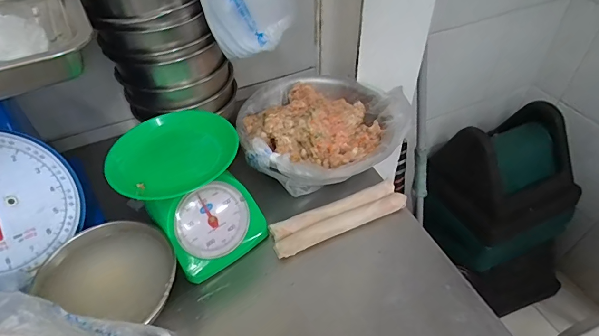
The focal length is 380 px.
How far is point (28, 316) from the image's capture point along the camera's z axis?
34.6cm

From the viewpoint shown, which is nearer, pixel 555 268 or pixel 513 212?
pixel 513 212

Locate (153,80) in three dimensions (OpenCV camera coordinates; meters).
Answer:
(-0.214, -0.129, 0.551)

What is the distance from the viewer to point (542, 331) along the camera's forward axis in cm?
130.5

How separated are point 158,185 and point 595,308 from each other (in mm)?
1593

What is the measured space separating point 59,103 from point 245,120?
1.201 ft

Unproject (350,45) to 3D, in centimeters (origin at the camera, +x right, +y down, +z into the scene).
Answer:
(11.3, -27.2, 83.5)

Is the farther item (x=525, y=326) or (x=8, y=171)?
(x=525, y=326)

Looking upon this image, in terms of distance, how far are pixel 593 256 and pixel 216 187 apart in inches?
48.98

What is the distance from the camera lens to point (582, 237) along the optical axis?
112.7 cm

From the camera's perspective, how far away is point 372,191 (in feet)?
1.978

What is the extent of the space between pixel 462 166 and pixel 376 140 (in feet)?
1.872

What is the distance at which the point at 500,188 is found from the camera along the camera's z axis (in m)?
1.086

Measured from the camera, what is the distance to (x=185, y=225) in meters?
0.516

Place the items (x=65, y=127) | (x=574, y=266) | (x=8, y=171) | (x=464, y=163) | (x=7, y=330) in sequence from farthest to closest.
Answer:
(x=574, y=266) > (x=464, y=163) > (x=65, y=127) > (x=8, y=171) > (x=7, y=330)

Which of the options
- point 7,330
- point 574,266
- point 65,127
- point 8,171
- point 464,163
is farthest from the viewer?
point 574,266

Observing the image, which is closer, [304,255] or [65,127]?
[304,255]

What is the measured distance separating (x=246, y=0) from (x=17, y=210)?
41.4cm

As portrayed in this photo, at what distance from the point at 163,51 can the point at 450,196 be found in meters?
0.955

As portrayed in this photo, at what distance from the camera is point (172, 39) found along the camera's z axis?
53.1cm

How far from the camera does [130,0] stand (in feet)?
1.587

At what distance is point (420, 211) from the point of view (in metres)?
1.124

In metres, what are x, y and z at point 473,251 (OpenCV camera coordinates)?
(0.583, 0.281, 1.257)
